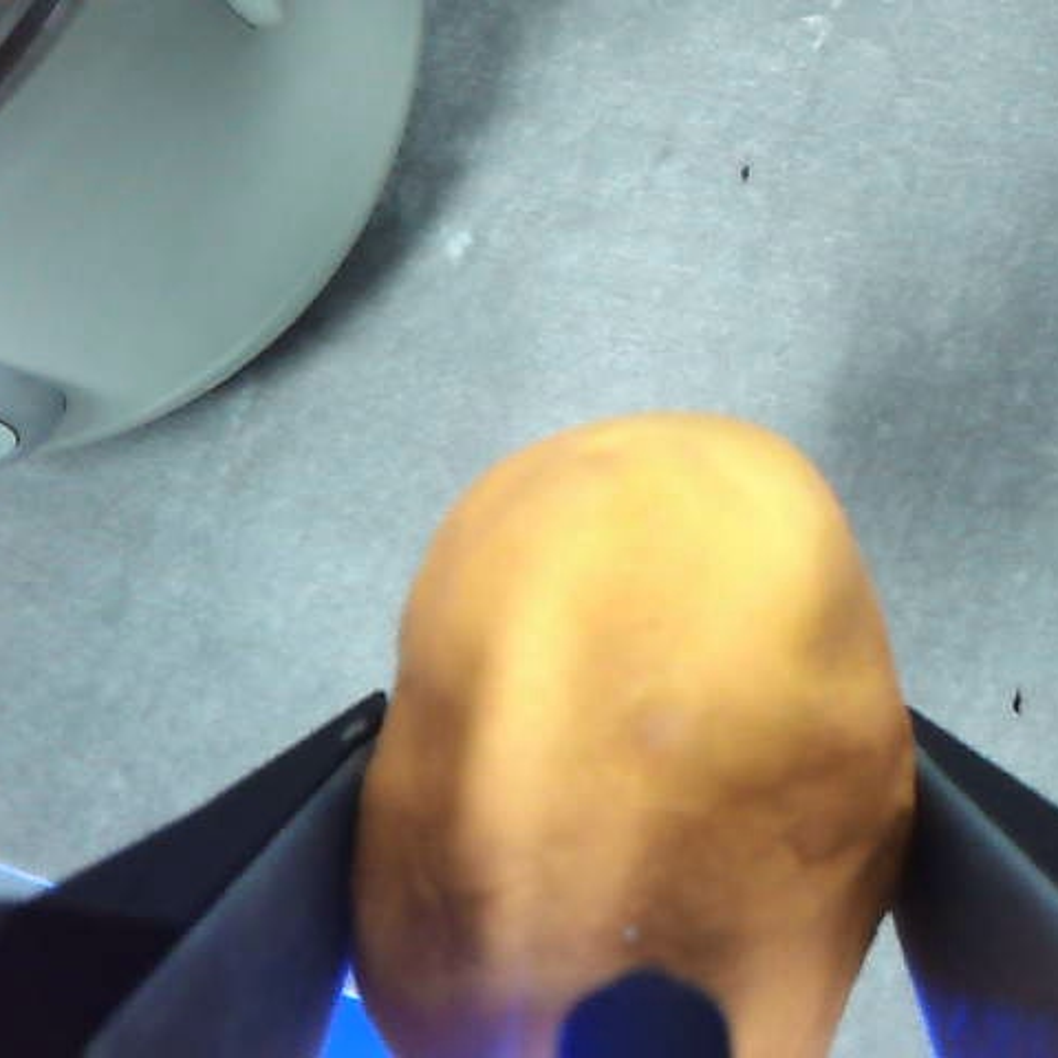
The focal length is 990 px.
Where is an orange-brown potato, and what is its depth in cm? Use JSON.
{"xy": [644, 761], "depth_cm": 8.5}
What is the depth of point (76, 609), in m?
0.30
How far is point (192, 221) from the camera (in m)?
0.22
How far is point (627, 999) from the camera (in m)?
0.08
